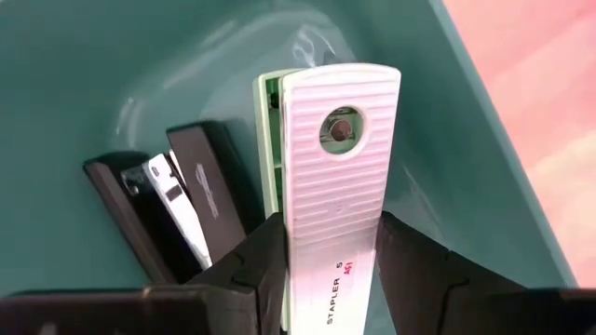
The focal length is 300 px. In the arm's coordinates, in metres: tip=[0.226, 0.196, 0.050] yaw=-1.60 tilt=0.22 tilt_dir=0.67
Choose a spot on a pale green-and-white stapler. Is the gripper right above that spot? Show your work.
Pale green-and-white stapler: pixel (335, 158)
Going straight down, the gripper lands at: (328, 223)
Error right in the picture ≈ 0.003 m
Error up in the picture ≈ 0.027 m
Picture right, in the arm's axes = (cos(yaw), sin(yaw)) = (cos(-1.60), sin(-1.60)) = (-0.029, -1.000)
Picture up, in the arm's axes = (-sin(yaw), cos(yaw)) = (1.000, -0.029)
Move = error right * picture right + error up * picture up = 0.003 * (-0.029, -1.000) + 0.027 * (1.000, -0.029) = (0.027, -0.004) m
New position = tip + move = (0.226, 0.196) + (0.027, -0.004) = (0.253, 0.192) m
Length of the move = sqrt(0.027^2 + (-0.004)^2) = 0.027 m
Lined up (within 0.02 m)? 0.027 >= 0.02, so no
